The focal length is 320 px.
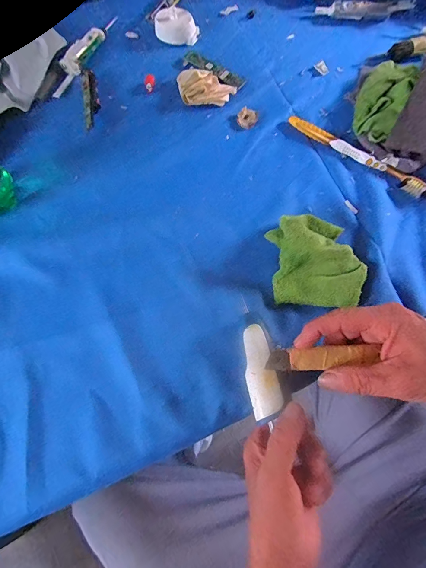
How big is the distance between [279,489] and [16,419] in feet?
0.811

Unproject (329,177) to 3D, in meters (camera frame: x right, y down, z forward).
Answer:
(0.138, -0.127, 0.383)

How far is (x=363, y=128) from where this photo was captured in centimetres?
38.9

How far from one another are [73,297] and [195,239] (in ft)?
0.475

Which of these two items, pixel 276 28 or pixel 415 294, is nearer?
pixel 415 294

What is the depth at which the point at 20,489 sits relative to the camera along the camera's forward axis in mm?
285

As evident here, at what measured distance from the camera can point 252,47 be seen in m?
0.458

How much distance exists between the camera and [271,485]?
0.786ft

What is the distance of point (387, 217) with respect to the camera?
355mm

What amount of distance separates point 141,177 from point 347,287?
266mm

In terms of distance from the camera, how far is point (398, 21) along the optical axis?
0.460m

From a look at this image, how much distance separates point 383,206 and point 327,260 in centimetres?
10.6

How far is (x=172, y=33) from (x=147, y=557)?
668mm

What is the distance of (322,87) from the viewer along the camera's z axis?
1.416ft

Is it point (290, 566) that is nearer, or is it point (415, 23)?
point (290, 566)

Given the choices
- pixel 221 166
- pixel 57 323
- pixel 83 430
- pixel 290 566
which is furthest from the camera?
pixel 221 166

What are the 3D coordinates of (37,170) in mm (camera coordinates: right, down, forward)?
(-217, -140, 398)

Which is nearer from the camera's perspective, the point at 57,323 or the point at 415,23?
the point at 57,323

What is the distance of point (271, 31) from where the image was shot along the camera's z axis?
469 mm

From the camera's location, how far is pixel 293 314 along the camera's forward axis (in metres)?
0.329

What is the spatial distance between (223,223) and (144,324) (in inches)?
5.66

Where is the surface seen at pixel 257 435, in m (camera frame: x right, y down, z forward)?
(0.040, 0.138, 0.293)

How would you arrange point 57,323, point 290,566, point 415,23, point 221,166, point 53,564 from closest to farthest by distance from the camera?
point 290,566, point 57,323, point 221,166, point 415,23, point 53,564
